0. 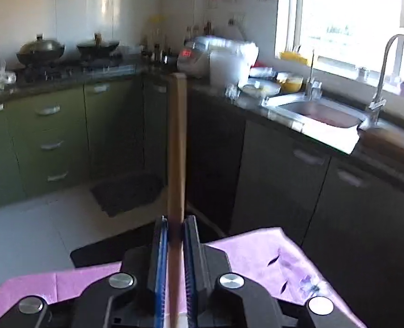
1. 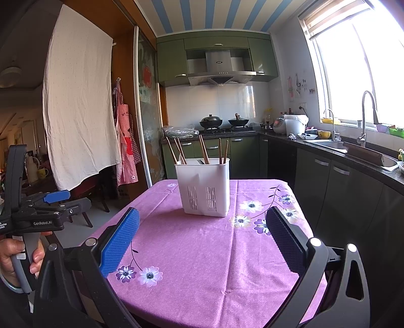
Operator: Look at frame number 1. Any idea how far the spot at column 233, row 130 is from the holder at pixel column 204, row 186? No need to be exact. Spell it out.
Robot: One hundred eighty centimetres
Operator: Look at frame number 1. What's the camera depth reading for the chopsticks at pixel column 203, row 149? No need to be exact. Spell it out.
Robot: Forty-four centimetres
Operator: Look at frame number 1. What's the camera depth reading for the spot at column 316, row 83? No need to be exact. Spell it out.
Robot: One hundred sixteen centimetres
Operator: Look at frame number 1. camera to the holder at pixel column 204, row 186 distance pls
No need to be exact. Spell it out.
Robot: Forty centimetres
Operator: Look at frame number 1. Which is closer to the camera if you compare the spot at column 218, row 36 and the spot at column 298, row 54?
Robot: The spot at column 298, row 54
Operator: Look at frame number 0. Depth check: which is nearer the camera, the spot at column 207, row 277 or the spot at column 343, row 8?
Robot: The spot at column 207, row 277
